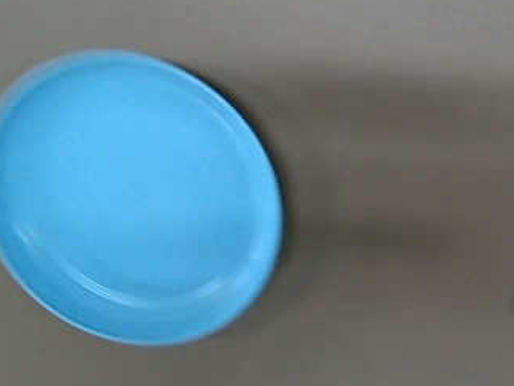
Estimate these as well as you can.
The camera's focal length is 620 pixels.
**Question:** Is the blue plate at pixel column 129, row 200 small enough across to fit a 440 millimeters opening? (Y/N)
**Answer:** Y

